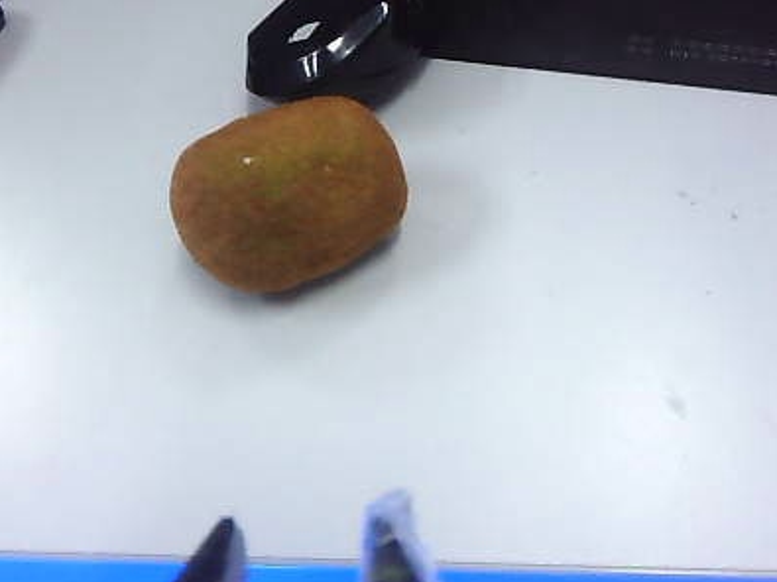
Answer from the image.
Input: What lateral correction lines the TCP up with the kiwi at x=292, y=193 in cm? No need to be exact.
Output: The left/right gap between the gripper fingers and the kiwi at x=292, y=193 measures 2 cm left.
Input: What's the distance between the gripper's fingertips and the upside-down mouse at x=339, y=32 in cm? No need to be exact.
Output: Measured at the fingertips, my distance to the upside-down mouse at x=339, y=32 is 24 cm.
